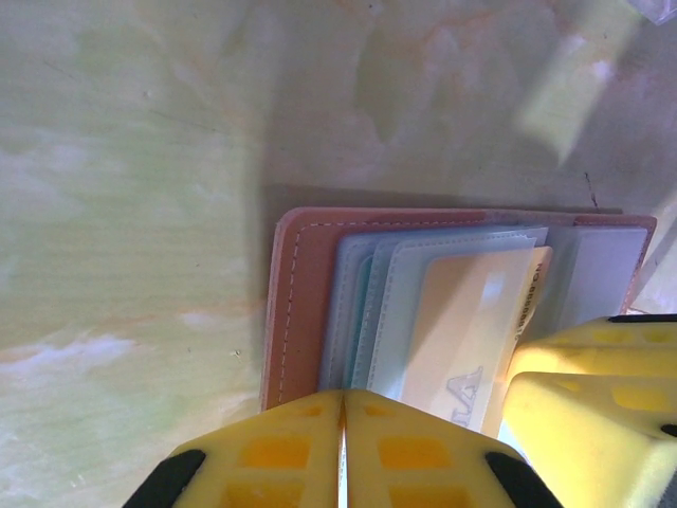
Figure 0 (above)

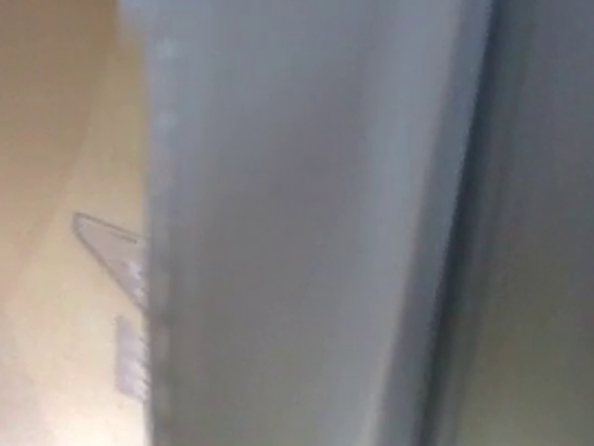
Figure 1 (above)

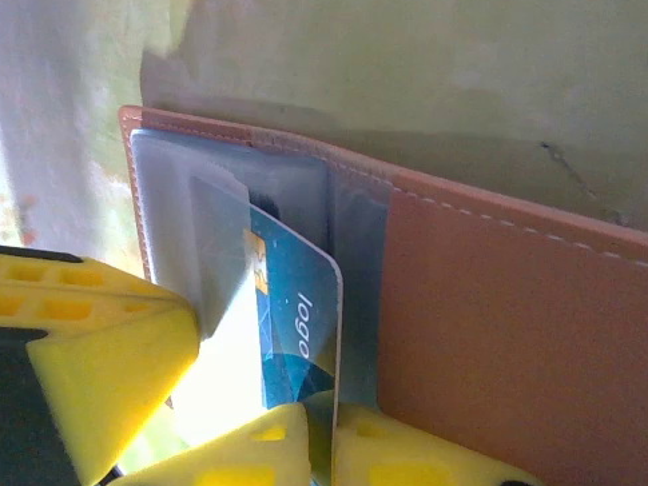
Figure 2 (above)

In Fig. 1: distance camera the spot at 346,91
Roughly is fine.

Around 7 centimetres

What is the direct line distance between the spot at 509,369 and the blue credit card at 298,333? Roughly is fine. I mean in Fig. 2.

Around 4 centimetres

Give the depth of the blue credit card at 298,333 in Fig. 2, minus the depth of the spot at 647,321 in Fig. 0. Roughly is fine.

-4 centimetres

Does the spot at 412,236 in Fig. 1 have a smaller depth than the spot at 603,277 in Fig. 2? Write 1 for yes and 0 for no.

0

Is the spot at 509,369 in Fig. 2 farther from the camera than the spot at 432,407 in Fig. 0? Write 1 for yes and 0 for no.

0

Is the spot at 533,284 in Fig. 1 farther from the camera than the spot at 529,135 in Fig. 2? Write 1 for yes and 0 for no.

1

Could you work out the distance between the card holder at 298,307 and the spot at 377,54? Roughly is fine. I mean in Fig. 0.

Around 5 centimetres

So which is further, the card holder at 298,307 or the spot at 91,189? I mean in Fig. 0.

The card holder at 298,307

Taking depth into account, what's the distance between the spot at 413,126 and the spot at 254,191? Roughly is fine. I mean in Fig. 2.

Around 3 centimetres

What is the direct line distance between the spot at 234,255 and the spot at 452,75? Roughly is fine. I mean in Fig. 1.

Around 4 centimetres

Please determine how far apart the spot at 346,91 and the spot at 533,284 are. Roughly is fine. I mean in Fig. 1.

Around 4 centimetres

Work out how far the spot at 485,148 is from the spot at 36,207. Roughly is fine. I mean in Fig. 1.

Around 5 centimetres

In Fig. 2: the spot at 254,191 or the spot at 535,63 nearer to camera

The spot at 535,63

